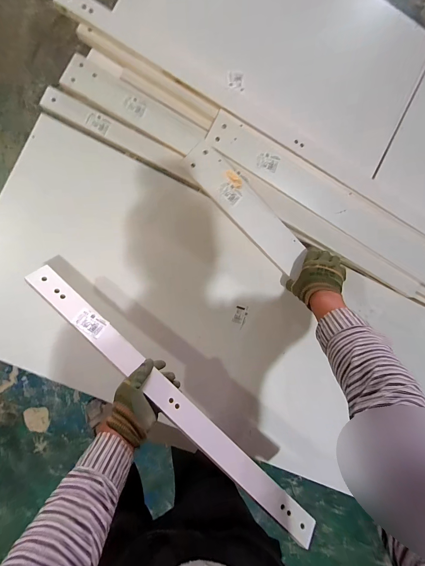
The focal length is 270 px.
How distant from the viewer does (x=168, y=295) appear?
26.79 inches

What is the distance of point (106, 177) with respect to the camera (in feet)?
2.080

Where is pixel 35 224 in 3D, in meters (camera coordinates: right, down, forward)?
(-0.416, -0.136, 0.622)

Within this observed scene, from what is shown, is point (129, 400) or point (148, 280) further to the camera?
point (148, 280)

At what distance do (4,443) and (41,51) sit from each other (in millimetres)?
1804

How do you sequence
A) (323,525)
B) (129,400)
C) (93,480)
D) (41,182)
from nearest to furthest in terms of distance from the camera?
(93,480)
(129,400)
(41,182)
(323,525)

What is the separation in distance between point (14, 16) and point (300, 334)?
1.791 meters

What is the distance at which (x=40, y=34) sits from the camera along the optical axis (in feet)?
3.978

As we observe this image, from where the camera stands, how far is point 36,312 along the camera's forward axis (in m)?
0.631

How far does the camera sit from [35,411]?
1199mm

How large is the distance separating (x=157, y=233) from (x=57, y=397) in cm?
99.7

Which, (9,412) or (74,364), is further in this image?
(9,412)

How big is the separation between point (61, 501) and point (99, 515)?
0.175ft

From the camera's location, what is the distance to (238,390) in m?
0.702

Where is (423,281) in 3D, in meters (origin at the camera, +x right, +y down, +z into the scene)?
(0.568, -0.004, 0.721)

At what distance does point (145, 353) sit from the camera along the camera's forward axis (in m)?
0.664

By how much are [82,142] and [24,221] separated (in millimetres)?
231

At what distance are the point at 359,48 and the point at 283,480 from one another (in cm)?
173.1

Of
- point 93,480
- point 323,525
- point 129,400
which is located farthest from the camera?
point 323,525

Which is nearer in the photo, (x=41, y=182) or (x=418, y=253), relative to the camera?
(x=41, y=182)

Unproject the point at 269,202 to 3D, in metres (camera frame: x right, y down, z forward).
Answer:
(0.140, -0.197, 0.656)

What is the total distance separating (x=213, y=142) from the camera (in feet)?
2.008

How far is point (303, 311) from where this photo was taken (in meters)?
0.694
